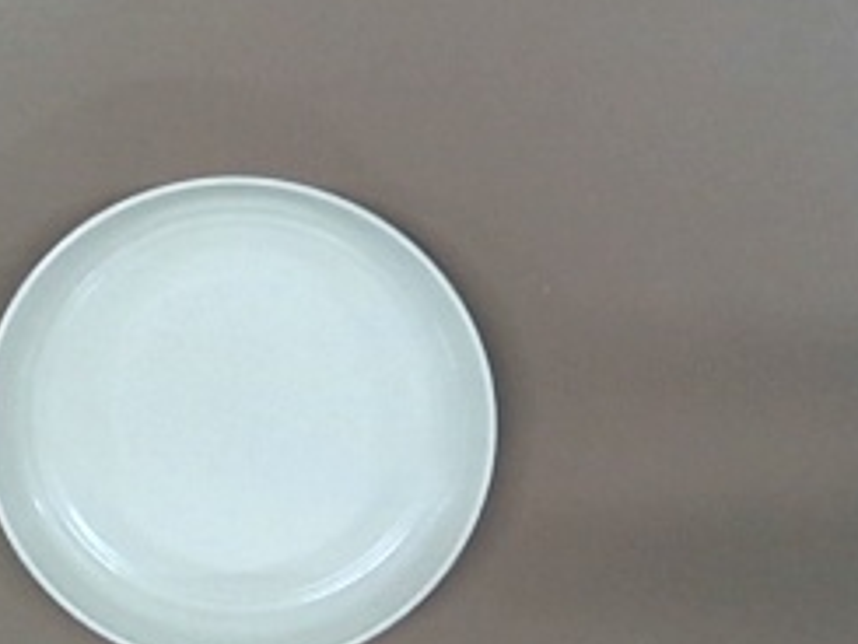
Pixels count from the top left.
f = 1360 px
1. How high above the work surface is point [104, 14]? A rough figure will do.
0 cm
